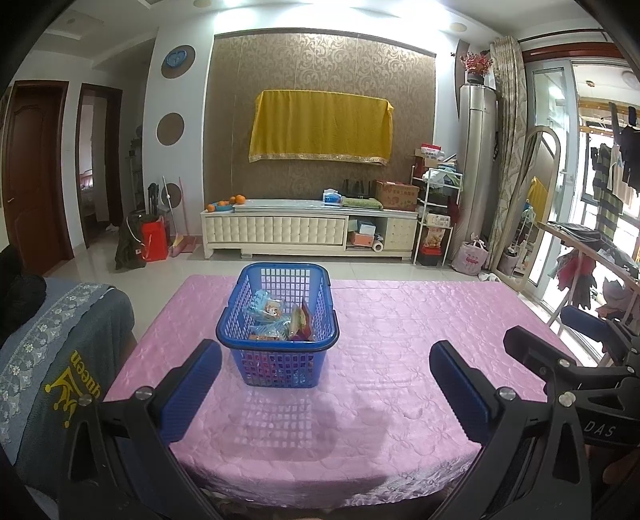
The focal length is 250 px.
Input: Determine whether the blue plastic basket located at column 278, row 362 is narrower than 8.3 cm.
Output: no
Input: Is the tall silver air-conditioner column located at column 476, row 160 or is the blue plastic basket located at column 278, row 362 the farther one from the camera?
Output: the tall silver air-conditioner column
